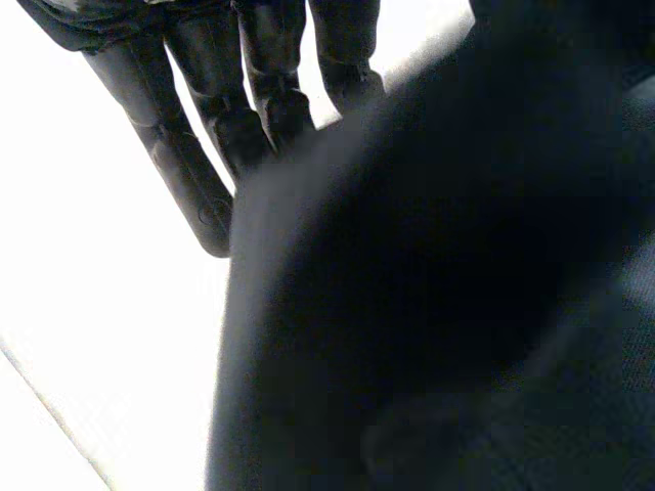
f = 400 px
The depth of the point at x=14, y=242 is 0.577 metres.
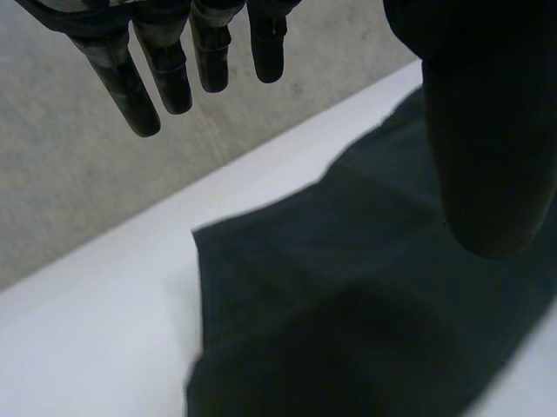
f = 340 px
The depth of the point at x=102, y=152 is 0.563 metres.
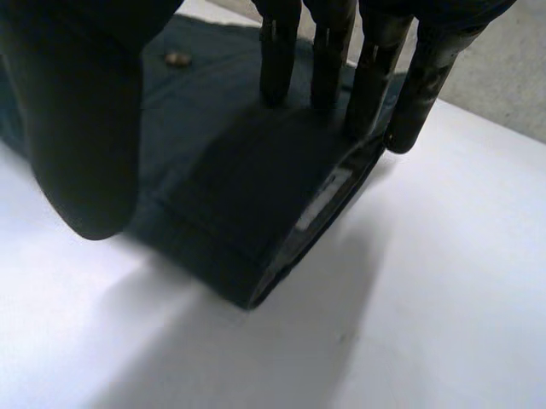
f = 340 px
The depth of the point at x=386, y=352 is 0.148 metres.
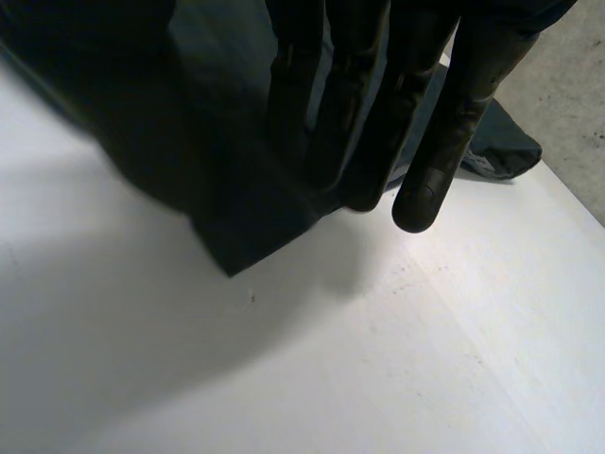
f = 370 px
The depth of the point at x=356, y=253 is 0.164 metres.
